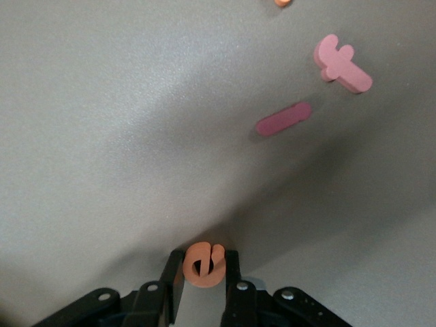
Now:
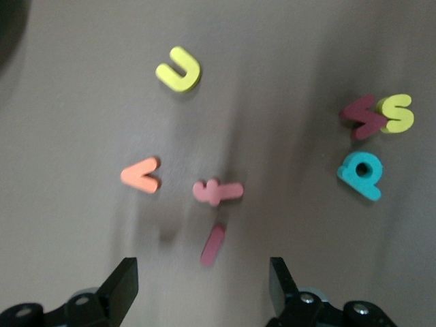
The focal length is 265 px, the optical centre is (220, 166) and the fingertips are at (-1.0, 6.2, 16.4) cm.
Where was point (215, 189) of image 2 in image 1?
[346, 59]
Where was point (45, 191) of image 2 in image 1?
out of view
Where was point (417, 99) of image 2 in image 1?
out of view
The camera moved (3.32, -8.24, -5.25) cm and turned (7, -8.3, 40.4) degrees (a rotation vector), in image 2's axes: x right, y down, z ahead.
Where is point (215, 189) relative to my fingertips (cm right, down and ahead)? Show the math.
In image 1: (346, 59)
Lens distortion: small
Without the rotation = (346, 59) rotated by (-7, 8.3, -40.4) degrees = (292, 20)
Disparity in y = 20 − 189 = -169 px
Pixels from centre = 20 − 166 = -146 px
Depth = (focal length × move down − pixels from centre × move ahead) / disparity = (265 × (-8.24) − (-146) × (-5.25)) / (-169) = (-2183.6 − 766.5) / (-169) = -2950.1 / (-169) = 17.5 cm
Right of the camera = (x − centre x) × depth / focal length = (215 − 220) × 17.5 / 265 = -0.3 cm
Down from the camera = (y − centre y) × depth / focal length = (189 − 166) × 17.5 / 265 = 1.5 cm
From the fingertips = (right, down, depth) − fingertips = (-0.3, 1.5, 17.5) − (-1.0, 6.2, 16.4) = (0.7, -4.7, 1.1) cm
Between the fingers? no
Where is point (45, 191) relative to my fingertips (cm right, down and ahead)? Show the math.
In image 1: out of view, so can't triangulate
Depth by eye ≈ 18.2 cm
Right of the camera ≈ -12.2 cm
Down from the camera ≈ 1.7 cm
From the fingertips = (right, down, depth) − fingertips = (-12.2, 1.7, 18.2) − (-1.0, 6.2, 16.4) = (-11.2, -4.5, 1.8) cm
Between the fingers? no
